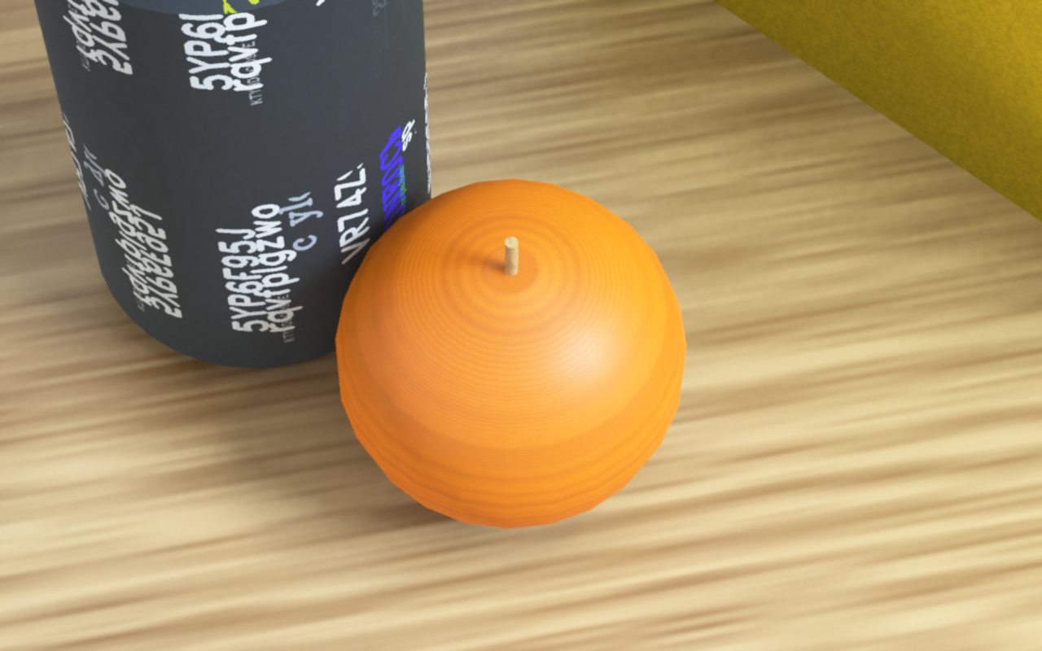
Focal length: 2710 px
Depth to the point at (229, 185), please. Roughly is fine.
52 cm
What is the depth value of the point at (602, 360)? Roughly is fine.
52 cm
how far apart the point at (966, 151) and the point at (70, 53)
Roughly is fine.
21 cm
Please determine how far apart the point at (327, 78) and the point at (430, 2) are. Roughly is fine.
14 cm
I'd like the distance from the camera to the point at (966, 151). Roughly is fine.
61 cm
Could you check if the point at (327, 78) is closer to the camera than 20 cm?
Nope
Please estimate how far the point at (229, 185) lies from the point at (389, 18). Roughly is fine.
5 cm
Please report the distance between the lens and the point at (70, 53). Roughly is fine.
50 cm
